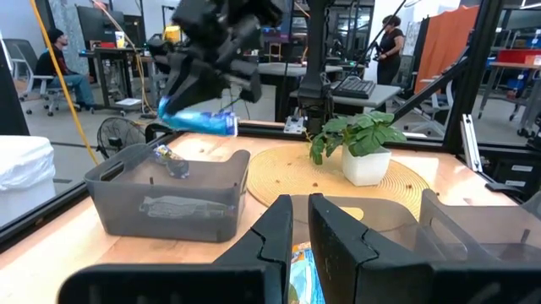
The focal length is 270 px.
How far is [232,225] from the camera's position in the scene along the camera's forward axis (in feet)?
1.162

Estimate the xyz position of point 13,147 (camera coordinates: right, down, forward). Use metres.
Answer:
(-1.211, -0.037, 1.267)

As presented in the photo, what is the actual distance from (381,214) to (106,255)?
1.081 feet

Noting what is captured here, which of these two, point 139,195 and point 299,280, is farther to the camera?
point 139,195

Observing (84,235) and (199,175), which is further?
(199,175)

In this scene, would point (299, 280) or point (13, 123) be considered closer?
point (299, 280)

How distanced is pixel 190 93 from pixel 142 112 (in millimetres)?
4115

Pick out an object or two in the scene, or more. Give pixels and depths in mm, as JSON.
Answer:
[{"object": "blue-and-white granola bar", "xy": [199, 122], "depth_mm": 337}]

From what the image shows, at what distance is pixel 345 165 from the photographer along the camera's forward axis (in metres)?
0.528

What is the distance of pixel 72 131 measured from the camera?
341.9 centimetres

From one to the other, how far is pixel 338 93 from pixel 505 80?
15.803 ft

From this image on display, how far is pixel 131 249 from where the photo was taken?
0.338m

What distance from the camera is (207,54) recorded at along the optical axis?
35.5 cm

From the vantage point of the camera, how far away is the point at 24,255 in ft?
1.044

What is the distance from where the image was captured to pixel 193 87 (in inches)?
13.99

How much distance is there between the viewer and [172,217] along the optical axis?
1.115ft

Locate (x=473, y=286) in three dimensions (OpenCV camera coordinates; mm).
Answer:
(27, 17, 36)

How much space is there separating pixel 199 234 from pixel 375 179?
33.6 cm
